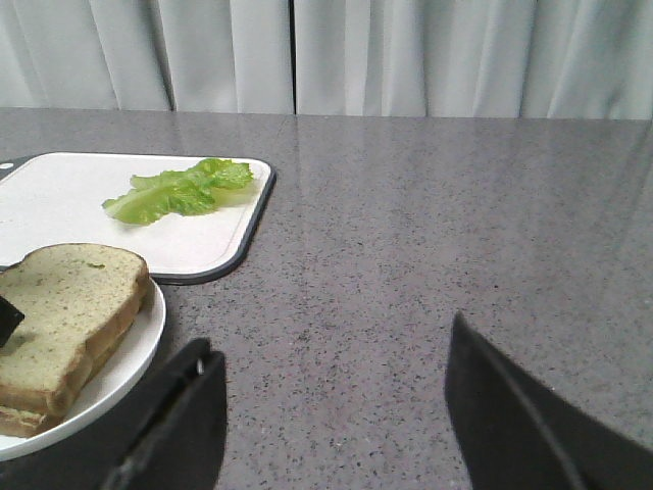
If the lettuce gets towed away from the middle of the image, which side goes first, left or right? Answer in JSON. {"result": "left"}
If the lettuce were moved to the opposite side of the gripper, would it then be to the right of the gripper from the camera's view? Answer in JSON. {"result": "yes"}
